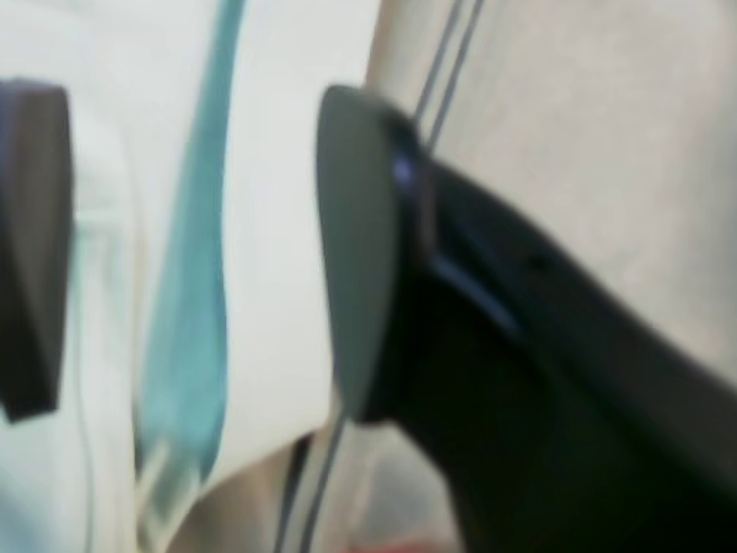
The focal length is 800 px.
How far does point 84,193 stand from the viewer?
17.5cm

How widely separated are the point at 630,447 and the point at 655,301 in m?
0.210

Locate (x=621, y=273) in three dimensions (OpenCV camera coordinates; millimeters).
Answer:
(73, -2, 261)

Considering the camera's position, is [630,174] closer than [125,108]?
No

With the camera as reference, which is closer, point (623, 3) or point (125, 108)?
point (125, 108)

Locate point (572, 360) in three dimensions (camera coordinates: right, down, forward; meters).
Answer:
(0.016, 0.007, 0.073)

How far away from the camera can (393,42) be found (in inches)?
8.62

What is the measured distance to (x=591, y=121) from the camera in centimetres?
25.5

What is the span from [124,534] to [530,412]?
134 millimetres

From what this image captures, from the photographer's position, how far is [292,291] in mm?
202

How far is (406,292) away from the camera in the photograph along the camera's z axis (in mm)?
88

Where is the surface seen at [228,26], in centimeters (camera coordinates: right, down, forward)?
(-3.5, -6.2, 19.2)

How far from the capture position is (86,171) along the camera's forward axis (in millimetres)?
175

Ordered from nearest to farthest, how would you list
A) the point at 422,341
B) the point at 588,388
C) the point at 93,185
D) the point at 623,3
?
1. the point at 588,388
2. the point at 422,341
3. the point at 93,185
4. the point at 623,3

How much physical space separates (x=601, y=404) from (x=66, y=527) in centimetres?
14.3

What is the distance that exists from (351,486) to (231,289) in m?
0.064

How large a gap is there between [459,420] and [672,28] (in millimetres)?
220

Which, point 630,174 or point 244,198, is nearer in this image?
point 244,198

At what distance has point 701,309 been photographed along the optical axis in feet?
0.907

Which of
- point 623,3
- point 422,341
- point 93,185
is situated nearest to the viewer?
point 422,341

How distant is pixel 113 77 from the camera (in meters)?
0.178

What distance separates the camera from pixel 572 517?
0.246 feet

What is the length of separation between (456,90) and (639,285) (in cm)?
8.4
